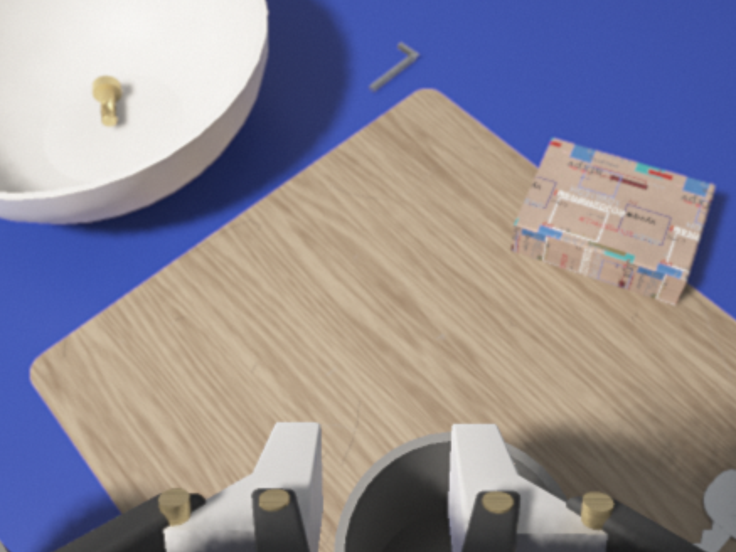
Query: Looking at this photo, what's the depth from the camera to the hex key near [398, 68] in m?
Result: 0.451
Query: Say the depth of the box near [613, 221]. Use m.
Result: 0.366
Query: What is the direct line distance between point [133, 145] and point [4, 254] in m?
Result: 0.083
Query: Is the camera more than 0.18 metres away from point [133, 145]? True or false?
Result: true
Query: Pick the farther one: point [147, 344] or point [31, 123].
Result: point [31, 123]
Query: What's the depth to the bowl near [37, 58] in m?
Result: 0.461
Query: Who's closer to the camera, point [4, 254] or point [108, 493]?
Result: point [108, 493]
